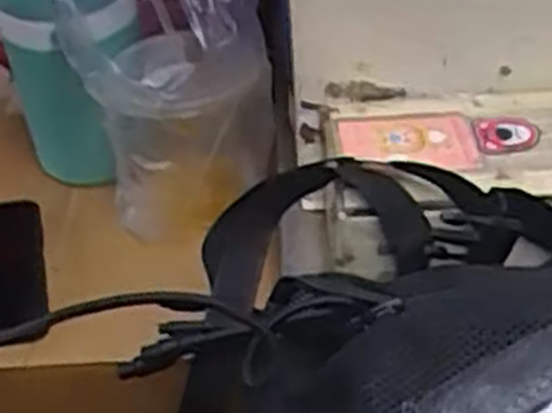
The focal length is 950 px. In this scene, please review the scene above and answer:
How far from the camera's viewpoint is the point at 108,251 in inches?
30.41

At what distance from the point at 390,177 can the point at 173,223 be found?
11.43 inches

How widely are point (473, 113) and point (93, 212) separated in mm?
359

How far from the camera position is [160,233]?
75.9 cm

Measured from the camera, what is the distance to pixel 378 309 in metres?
0.452

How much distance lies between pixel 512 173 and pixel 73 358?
315mm

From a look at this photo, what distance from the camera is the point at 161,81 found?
2.099ft

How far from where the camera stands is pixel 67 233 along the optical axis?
798 mm

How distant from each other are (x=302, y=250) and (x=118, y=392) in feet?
0.527

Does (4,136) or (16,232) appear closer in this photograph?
(16,232)

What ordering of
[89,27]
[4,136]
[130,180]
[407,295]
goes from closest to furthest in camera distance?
1. [407,295]
2. [89,27]
3. [130,180]
4. [4,136]

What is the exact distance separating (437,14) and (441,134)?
0.069 metres

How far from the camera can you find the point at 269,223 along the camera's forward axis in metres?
0.533

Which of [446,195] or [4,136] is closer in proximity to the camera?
[446,195]

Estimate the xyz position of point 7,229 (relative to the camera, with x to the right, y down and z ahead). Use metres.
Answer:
(-0.218, 0.019, 0.774)

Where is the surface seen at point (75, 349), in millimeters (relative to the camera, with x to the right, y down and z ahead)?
(-132, 94, 635)

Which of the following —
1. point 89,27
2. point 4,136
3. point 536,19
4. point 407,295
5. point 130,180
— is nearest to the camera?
point 407,295

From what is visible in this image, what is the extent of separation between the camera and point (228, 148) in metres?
0.720

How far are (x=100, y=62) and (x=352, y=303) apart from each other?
278mm

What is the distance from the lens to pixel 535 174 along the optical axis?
1.656ft

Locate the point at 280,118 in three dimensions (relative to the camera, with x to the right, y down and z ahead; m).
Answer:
(0.003, -0.067, 0.722)

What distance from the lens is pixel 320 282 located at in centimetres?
48.7

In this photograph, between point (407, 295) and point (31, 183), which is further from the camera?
point (31, 183)
